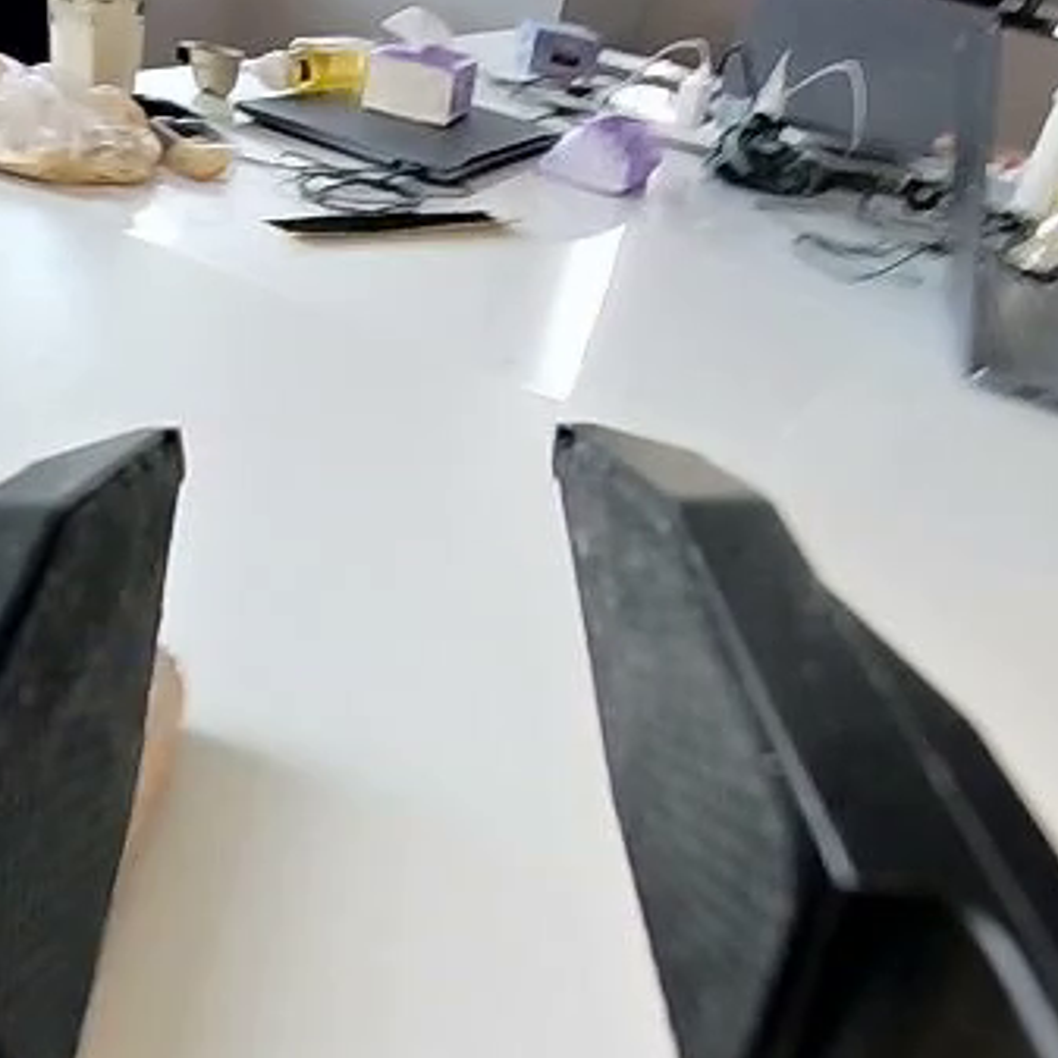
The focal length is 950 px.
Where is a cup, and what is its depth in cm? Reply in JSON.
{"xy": [215, 64], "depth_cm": 85.2}
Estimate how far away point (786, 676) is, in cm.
6.1
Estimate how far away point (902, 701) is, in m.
0.06
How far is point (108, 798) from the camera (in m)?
0.08
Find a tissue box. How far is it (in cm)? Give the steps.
Location: (425, 86)
Edges: (367, 71), (472, 92)
Span in the image = √((472 - 367)² + (92 - 71)²) = 107 px
Actual span ≈ 9.9 cm
Depth = focal length × actual span / span in the image = 950 × 9.9 / 107 = 87.9 cm
